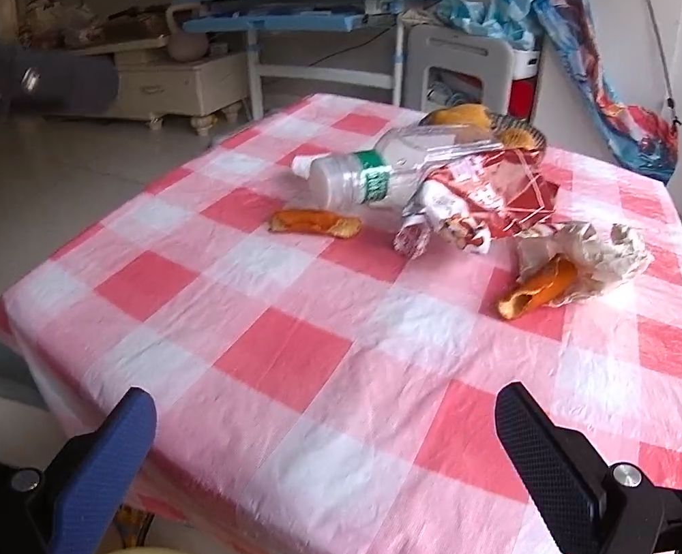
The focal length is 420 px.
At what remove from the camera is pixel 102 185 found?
50.41 inches

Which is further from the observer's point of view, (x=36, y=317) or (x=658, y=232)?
(x=658, y=232)

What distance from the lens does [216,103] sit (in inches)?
59.51

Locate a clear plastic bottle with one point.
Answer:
(367, 178)

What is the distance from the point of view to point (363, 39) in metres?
1.377

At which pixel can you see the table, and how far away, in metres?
(325, 361), 0.217 metres

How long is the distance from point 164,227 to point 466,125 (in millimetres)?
257

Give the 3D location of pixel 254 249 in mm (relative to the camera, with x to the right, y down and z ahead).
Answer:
(-60, -19, 289)

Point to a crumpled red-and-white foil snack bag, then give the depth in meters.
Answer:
[476,204], 0.277 meters

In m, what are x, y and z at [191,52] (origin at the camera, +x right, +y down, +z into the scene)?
(-0.572, -0.875, 1.387)

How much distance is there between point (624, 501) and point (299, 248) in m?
0.257

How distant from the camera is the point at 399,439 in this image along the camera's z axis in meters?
0.181

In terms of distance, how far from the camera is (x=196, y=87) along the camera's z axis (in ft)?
4.595

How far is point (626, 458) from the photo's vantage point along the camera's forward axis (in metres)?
0.161

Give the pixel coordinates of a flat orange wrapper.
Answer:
[316,223]

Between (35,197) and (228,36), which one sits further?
(228,36)

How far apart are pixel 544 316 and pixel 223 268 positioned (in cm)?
21.2

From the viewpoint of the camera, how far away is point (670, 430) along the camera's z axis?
168 millimetres

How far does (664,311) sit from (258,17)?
1.153 m

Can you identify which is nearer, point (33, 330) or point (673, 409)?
point (673, 409)

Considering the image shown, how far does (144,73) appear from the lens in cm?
145.8
